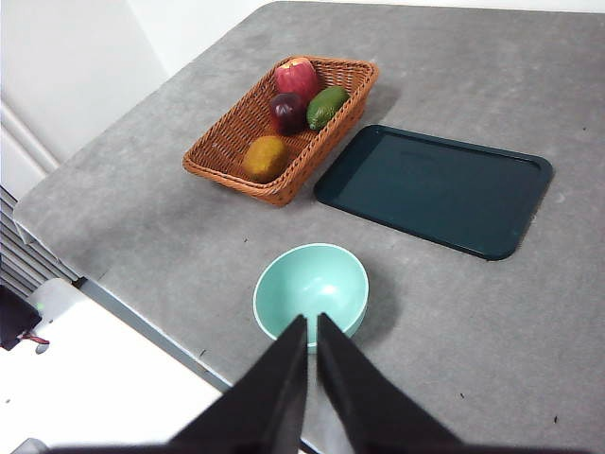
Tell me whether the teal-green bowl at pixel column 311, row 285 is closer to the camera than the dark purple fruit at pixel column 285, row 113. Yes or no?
yes
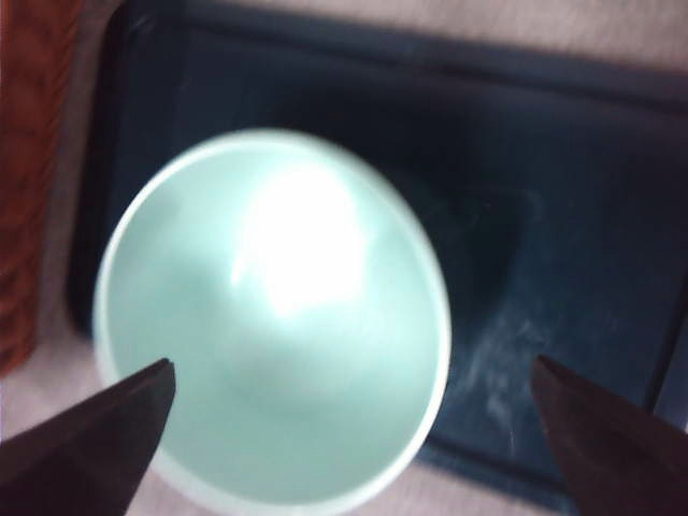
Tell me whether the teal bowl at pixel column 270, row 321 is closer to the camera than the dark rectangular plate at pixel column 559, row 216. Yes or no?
no
